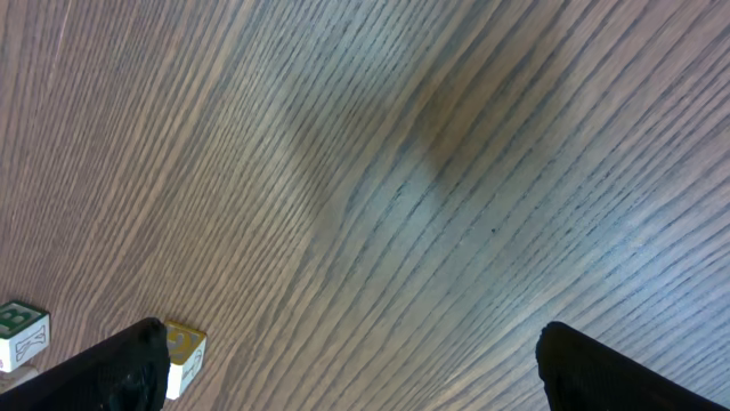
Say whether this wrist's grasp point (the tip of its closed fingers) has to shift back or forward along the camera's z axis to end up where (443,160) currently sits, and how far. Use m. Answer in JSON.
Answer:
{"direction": "forward", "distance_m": 0.090}

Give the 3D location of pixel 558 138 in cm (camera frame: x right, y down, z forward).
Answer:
(9.3, -3.1, 17.3)

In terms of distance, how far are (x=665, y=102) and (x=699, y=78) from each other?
0.57 inches

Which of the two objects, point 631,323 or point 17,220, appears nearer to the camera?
point 631,323

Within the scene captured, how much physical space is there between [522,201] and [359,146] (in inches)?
3.42

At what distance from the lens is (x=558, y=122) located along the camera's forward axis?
17.1cm

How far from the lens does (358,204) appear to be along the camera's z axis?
0.200 meters

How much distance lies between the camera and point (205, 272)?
0.761 ft

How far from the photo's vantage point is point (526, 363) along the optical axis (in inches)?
8.60

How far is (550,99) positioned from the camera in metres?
0.168

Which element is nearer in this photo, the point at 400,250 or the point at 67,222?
the point at 400,250

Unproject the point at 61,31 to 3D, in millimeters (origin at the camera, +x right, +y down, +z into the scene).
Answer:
(-159, -91, 193)

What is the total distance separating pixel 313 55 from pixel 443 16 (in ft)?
0.204

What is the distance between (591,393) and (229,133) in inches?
7.35

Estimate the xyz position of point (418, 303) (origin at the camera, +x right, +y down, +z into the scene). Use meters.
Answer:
(0.033, 0.058, 0.215)

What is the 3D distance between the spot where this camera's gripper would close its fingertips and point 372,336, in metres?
0.142

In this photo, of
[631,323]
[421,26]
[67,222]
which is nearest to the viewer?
[421,26]

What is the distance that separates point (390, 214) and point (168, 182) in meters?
0.130

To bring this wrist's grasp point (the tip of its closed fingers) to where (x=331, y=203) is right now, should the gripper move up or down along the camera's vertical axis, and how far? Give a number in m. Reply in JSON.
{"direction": "up", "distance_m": 0.035}

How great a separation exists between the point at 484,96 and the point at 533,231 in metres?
0.074

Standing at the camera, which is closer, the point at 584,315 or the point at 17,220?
the point at 584,315

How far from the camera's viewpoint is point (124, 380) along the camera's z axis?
0.242 feet

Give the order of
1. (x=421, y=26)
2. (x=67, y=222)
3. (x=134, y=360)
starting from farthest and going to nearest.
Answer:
(x=67, y=222) → (x=421, y=26) → (x=134, y=360)

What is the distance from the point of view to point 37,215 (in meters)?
0.238

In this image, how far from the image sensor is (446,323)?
0.217m

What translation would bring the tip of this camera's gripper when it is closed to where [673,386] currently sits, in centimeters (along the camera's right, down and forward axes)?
(5.2, -0.5, -3.4)

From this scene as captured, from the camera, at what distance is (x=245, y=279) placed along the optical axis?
22.9 centimetres
